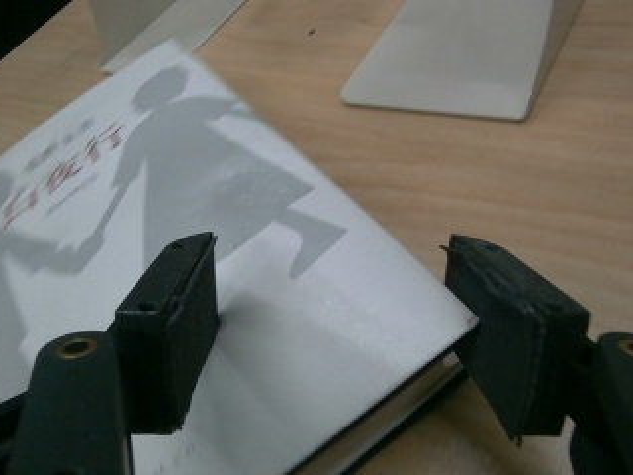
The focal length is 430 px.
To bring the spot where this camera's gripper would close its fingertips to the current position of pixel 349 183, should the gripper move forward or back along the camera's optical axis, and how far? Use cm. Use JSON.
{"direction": "forward", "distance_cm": 5.9}

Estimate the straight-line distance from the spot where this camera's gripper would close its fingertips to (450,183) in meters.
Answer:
0.067

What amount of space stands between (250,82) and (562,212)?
17.6cm

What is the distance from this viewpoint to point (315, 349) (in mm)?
88

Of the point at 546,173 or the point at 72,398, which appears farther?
the point at 546,173

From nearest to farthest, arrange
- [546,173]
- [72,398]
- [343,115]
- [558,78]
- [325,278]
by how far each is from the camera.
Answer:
[72,398] → [325,278] → [546,173] → [558,78] → [343,115]

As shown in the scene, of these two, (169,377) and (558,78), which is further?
(558,78)

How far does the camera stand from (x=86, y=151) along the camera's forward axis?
17.8 cm

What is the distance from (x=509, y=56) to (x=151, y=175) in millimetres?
149

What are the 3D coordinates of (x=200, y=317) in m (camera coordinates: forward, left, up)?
(0.082, 0.022, -0.015)

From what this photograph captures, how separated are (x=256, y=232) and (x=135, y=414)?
5.6 centimetres

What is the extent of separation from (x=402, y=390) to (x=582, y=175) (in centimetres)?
9.9

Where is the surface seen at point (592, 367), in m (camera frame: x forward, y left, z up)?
(0.065, -0.041, -0.019)

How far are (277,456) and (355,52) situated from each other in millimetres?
201

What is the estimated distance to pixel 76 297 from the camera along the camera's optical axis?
0.116 metres

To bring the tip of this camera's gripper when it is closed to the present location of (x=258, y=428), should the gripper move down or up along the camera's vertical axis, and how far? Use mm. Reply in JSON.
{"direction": "down", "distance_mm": 30}

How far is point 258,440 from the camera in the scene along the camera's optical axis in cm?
8.0

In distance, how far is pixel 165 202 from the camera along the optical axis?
0.136m

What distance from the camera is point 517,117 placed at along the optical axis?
158 mm

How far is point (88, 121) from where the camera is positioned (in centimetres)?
19.2

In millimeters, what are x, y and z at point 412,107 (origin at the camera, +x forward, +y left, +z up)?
(181, -40, 54)

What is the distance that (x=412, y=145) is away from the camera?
0.172 m

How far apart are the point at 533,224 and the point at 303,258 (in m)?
0.079

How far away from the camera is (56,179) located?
0.174 meters

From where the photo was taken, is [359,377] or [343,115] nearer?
[359,377]

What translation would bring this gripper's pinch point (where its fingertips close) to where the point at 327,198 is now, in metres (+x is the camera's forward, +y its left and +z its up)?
(0.003, 0.000, 0.017)

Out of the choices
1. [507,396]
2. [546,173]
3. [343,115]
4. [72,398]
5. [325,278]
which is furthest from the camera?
[343,115]
